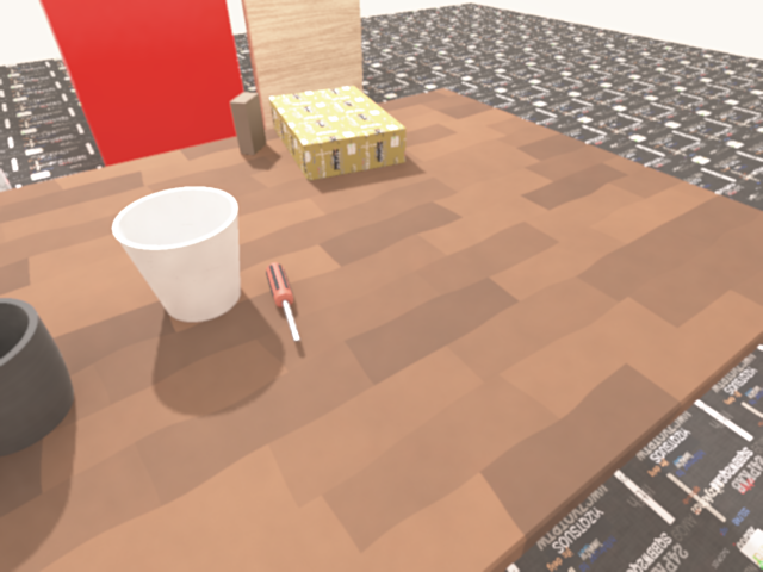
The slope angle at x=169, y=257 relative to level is 81 degrees.
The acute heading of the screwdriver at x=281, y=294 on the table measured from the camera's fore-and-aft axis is 20 degrees.
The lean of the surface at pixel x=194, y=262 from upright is 9 degrees.
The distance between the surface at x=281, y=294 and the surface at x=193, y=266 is 7.5 centimetres.
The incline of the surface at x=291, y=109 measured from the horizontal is 0 degrees.
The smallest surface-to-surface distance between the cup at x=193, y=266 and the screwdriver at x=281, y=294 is 2.3 centimetres.
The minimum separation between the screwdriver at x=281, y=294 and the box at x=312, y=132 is 18.6 centimetres.
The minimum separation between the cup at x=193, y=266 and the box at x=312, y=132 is 18.7 centimetres.
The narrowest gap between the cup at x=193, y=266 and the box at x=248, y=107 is 25.1 centimetres.
